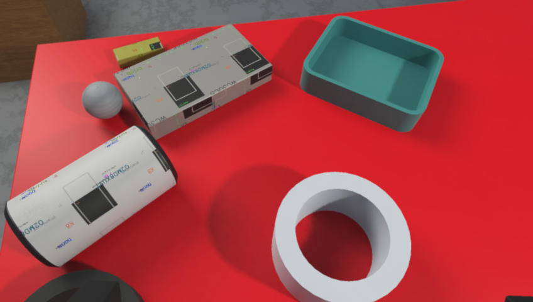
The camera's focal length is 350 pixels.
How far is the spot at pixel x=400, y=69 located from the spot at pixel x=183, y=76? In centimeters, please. 26.5 cm.
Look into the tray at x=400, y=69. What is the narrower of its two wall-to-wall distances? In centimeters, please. 10.5 cm.
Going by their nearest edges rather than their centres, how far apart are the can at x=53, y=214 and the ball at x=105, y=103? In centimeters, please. 5.1 cm.
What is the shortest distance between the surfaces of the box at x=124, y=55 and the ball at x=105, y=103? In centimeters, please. 4.7 cm.
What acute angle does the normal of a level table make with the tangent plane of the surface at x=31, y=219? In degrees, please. 75 deg.
